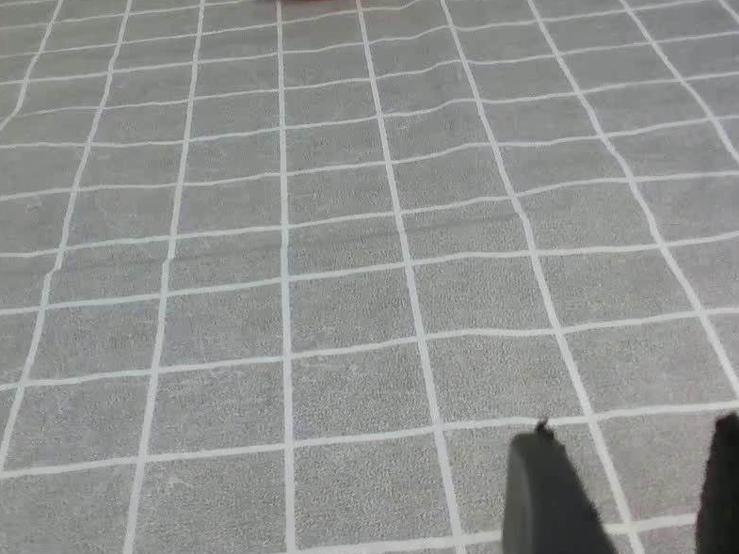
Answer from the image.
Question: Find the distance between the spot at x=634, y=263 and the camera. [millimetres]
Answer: 330

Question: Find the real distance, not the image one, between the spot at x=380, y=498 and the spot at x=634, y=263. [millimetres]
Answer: 139

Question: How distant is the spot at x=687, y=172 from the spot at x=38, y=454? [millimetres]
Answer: 278

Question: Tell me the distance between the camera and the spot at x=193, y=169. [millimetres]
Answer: 400

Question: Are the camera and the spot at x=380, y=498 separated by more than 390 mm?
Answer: No

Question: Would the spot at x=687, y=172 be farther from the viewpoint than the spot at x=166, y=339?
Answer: Yes

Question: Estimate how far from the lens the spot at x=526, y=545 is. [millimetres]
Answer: 89

